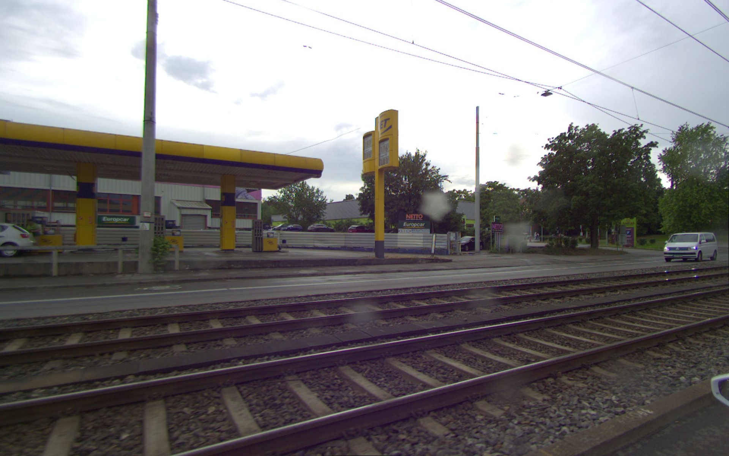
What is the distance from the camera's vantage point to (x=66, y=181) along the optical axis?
3467 centimetres

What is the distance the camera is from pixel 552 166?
123ft

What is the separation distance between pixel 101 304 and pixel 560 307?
1078cm

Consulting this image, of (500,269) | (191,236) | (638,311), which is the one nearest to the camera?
(638,311)

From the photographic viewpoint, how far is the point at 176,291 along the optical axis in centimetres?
1131

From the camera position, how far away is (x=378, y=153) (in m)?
21.3

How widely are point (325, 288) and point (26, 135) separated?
45.9 ft

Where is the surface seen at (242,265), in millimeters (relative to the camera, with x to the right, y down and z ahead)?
(-5784, 1545, 17271)

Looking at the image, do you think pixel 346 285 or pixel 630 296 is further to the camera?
pixel 346 285

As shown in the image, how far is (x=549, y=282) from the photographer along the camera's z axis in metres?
12.1

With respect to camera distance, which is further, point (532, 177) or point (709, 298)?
point (532, 177)

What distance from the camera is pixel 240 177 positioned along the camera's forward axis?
23.3 metres

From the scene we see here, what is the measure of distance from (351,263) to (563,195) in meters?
26.4

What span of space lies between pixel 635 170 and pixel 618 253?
730 centimetres

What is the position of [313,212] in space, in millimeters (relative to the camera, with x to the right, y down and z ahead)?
(-9937, -3225, 69605)

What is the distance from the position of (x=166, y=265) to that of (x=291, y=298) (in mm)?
9473

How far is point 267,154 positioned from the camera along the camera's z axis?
20194 millimetres

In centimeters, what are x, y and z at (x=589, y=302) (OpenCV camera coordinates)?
(522, 162, 880)

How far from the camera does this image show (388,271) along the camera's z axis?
18296 millimetres

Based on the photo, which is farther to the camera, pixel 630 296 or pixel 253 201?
pixel 253 201

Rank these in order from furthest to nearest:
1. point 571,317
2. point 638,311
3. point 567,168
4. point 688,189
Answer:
1. point 688,189
2. point 567,168
3. point 638,311
4. point 571,317

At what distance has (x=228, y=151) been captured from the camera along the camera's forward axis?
62.7 feet

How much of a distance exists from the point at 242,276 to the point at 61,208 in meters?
30.7
